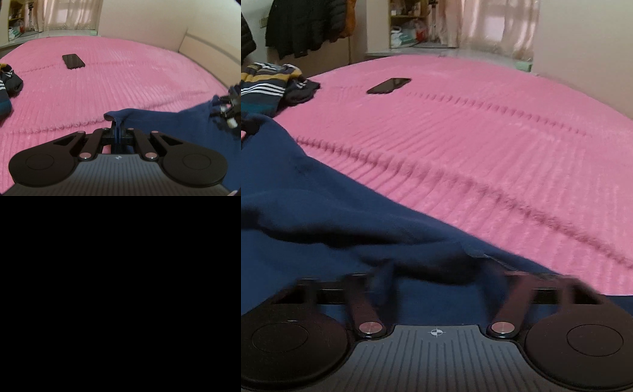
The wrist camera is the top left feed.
Q: Depth comparison between the spot at x=76, y=46 and the black phone seen at x=73, y=61: which is farther?
A: the spot at x=76, y=46
Q: Say which is more distant from the camera: the spot at x=169, y=86 or the spot at x=134, y=26.
A: the spot at x=134, y=26
Q: Say the depth of the pink bed seen at x=135, y=72. [centimeters]
A: about 45.2 centimeters
Q: What's the distance to the spot at x=74, y=102 from the camera position in centimeters?
A: about 25.6 centimeters
